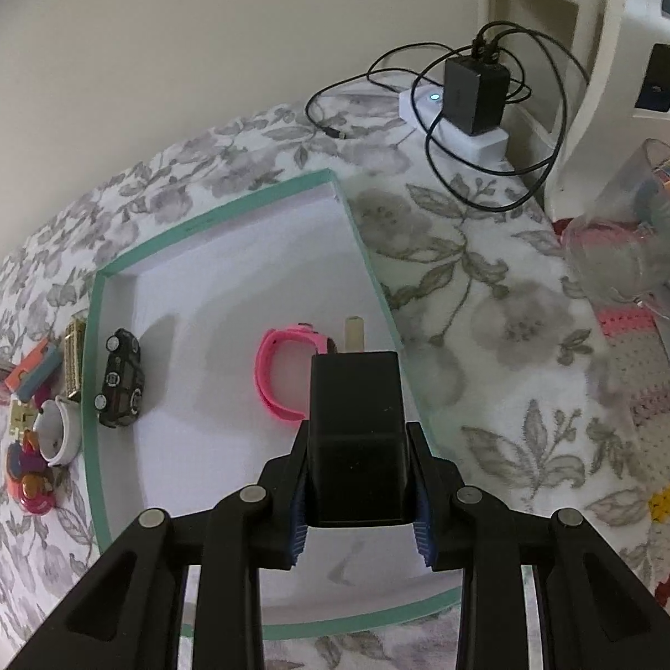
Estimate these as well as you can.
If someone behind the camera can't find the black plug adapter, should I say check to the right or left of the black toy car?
right
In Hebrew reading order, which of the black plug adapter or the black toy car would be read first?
the black plug adapter
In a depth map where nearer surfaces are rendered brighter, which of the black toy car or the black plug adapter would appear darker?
the black toy car
